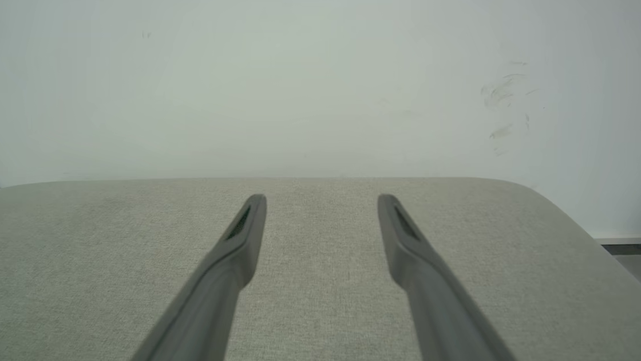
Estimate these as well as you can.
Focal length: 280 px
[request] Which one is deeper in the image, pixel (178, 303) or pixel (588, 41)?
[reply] pixel (588, 41)
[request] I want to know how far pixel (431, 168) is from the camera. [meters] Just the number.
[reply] 0.670
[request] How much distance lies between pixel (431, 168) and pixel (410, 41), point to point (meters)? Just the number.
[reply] 0.286
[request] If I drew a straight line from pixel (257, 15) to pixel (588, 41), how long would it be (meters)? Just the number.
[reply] 0.646
